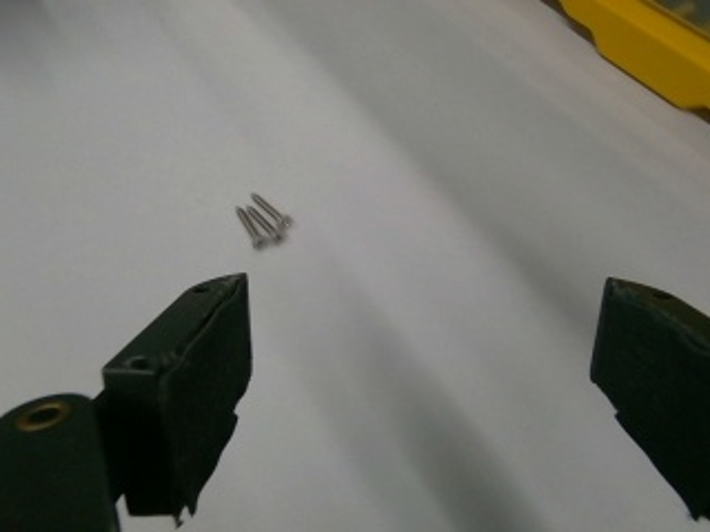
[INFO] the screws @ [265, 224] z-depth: 21.4cm.
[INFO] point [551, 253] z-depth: 18.9cm.
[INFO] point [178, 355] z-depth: 7.0cm.
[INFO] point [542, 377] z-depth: 16.8cm.
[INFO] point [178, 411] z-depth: 6.9cm.
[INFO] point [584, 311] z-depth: 17.7cm.
